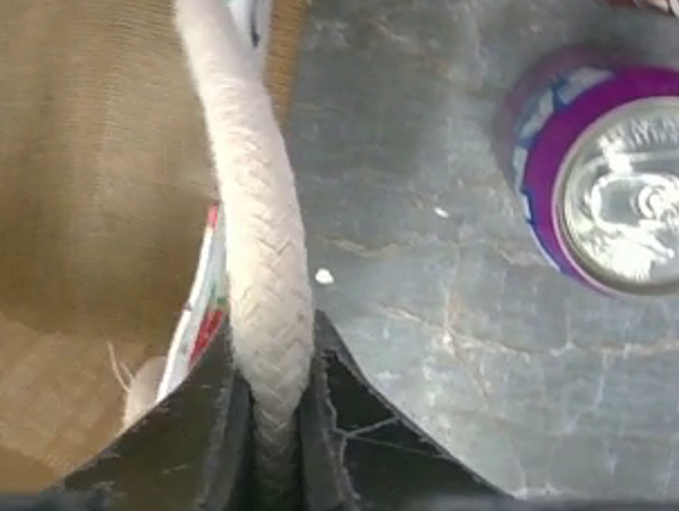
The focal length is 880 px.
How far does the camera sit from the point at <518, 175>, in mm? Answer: approx. 259 mm
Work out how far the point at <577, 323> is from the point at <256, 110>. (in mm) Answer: approx. 265 mm
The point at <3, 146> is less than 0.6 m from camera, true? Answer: yes
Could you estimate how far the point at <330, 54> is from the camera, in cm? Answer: approx. 33.8 cm
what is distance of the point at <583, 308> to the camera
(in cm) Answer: approx. 36.1 cm
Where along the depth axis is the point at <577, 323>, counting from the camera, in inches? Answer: approx. 14.3 in
